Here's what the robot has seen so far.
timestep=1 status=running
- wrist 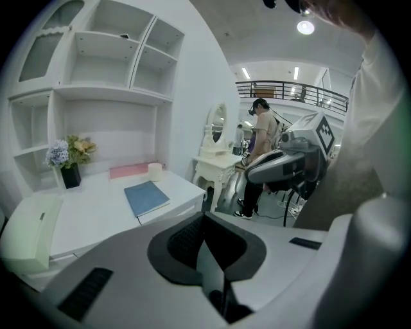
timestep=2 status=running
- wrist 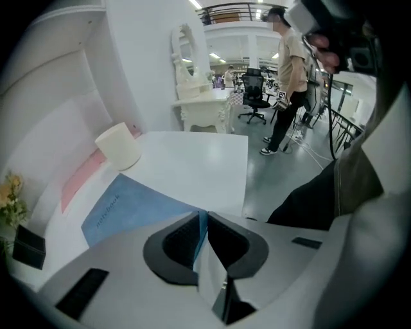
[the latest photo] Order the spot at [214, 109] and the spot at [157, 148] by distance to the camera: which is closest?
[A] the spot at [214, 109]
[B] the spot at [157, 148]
B
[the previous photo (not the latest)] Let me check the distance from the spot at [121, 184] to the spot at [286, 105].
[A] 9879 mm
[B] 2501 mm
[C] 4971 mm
C
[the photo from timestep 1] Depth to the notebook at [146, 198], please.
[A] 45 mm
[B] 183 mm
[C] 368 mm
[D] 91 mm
C
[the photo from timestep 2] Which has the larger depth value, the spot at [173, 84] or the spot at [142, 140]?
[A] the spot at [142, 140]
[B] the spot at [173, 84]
B
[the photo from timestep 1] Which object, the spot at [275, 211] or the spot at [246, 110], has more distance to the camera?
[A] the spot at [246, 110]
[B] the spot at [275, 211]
A
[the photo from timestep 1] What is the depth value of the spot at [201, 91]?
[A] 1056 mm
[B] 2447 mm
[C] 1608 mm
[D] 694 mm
A
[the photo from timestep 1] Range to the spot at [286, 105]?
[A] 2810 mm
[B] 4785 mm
A
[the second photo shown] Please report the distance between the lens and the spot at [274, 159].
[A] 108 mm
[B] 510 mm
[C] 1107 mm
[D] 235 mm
C
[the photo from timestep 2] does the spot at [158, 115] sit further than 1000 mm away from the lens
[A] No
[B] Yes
A
